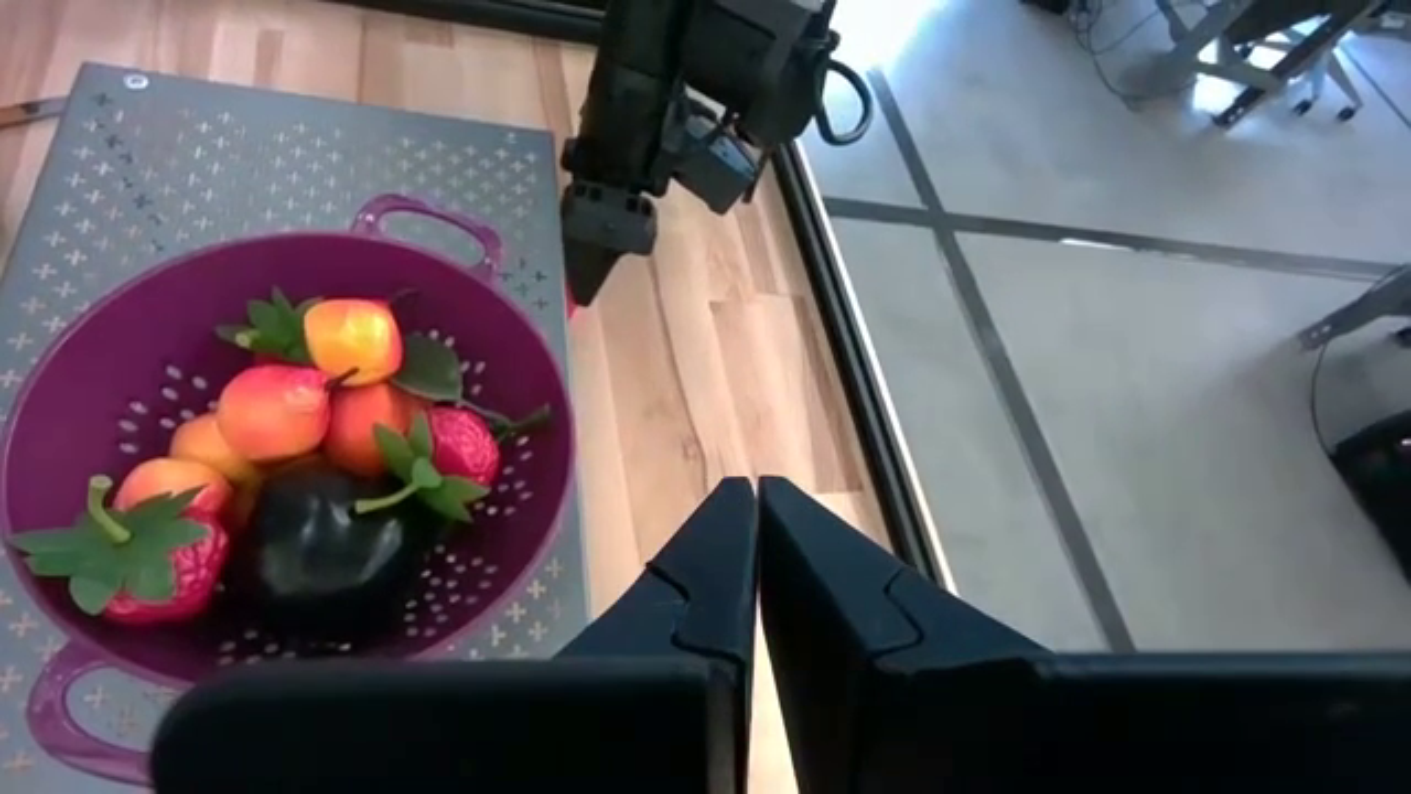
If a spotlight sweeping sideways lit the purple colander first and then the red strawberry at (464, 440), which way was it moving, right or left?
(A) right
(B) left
(A) right
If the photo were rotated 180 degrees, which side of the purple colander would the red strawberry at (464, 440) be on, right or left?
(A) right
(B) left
(B) left
